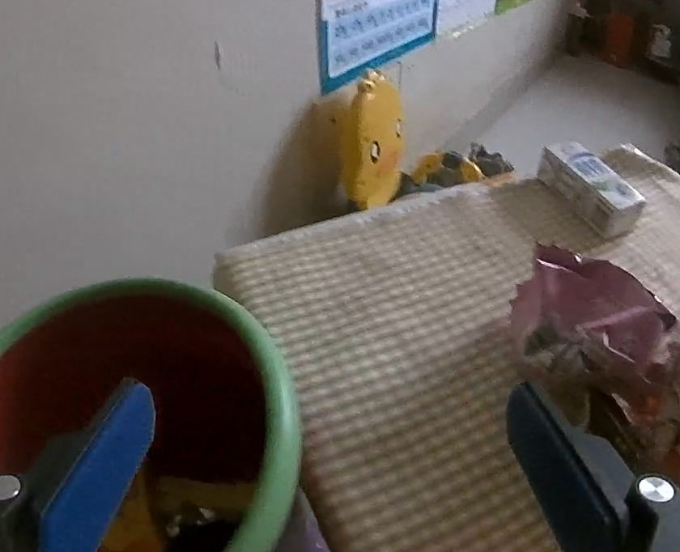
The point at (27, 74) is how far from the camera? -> 14.0 in.
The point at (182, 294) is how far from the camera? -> 12.5 in.
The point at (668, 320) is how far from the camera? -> 9.6 in.
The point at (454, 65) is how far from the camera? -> 43.4 in.
